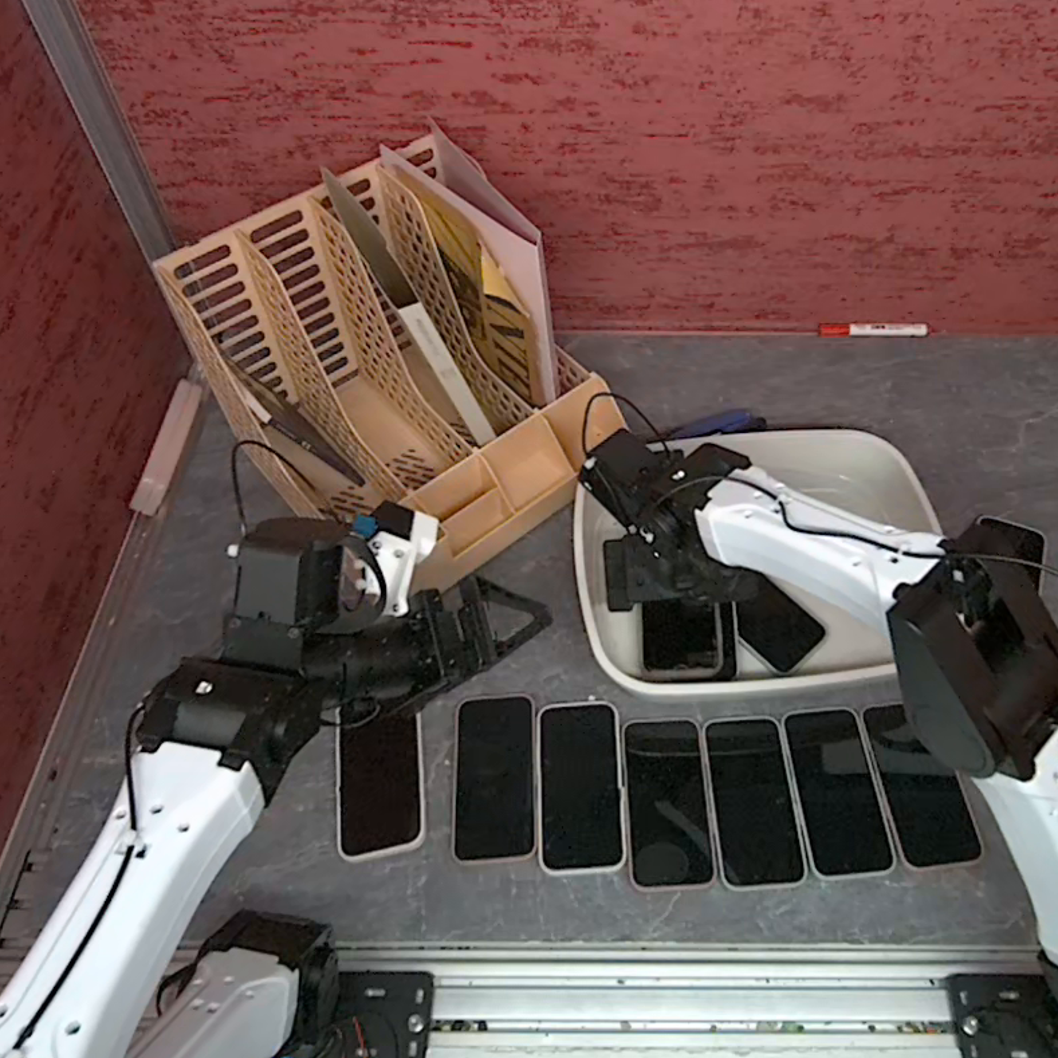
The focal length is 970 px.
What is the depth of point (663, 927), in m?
0.805
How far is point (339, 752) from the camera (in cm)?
88.4
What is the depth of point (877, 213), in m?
1.126
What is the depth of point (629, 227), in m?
1.147
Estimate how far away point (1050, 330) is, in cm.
126.2
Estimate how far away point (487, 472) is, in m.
0.997
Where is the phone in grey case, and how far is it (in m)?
(830, 802), 0.845 m
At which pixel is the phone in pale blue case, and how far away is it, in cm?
(752, 806), 85.5 cm
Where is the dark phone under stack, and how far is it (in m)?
(696, 636), 0.941 m
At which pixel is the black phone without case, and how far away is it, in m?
(771, 629), 0.971 m
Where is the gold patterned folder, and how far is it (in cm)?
(503, 239), 90.2 cm
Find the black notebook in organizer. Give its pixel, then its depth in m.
(290, 416), 1.124 m
